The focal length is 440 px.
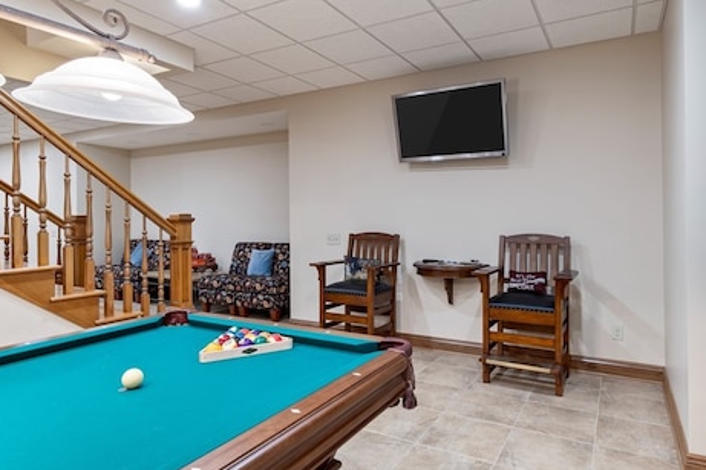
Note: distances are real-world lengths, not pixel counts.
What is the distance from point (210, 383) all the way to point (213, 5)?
2.47m

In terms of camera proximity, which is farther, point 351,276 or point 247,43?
point 351,276

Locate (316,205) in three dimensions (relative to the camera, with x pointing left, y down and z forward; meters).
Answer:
(0.39, -0.32, 4.90)

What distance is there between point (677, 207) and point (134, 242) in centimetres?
741

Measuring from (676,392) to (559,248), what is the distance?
1.29m

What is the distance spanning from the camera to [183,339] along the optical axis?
193 centimetres

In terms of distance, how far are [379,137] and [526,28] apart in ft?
5.66

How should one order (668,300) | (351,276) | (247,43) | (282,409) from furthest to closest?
(351,276) → (247,43) → (668,300) → (282,409)

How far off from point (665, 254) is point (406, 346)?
2436mm

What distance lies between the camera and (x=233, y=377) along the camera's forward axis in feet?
4.78

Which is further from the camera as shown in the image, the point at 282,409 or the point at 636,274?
the point at 636,274

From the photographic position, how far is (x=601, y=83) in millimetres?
3308

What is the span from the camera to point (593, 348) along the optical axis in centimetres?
340

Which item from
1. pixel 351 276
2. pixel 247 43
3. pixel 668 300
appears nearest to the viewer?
pixel 668 300

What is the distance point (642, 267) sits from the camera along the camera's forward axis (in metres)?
3.19

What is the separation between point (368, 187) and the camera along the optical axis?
4.52 metres

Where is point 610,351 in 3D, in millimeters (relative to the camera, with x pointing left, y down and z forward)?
(-2033, 917, 3331)

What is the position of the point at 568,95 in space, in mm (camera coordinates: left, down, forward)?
(-1770, -1138, 3445)

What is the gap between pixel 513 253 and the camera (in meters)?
3.61

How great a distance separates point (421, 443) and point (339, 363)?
3.98 ft

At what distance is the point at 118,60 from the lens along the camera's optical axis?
1639mm

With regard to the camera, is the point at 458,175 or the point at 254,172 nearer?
the point at 458,175

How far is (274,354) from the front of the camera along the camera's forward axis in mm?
1684
